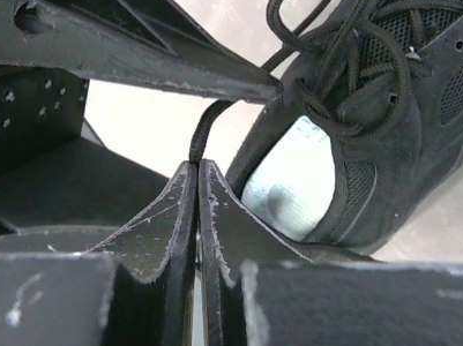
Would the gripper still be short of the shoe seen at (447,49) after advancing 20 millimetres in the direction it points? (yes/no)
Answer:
Yes.
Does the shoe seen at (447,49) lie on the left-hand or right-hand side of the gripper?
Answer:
Right.
